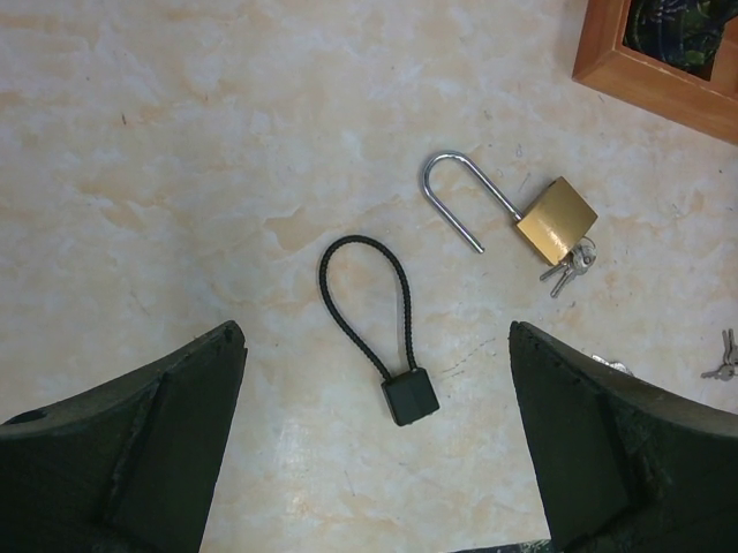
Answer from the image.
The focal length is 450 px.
Q: From where this photo was taken, how far away is the spot at (541,159)? In cm, please. Digits only.
A: 36.1
Q: Tell me how far into the scene the spot at (224,282) sits, measured from the camera. In cm, please. Digits only.
A: 31.1
Q: what depth is the spot at (554,360) at
In cm, please. Digits only.
A: 11.2
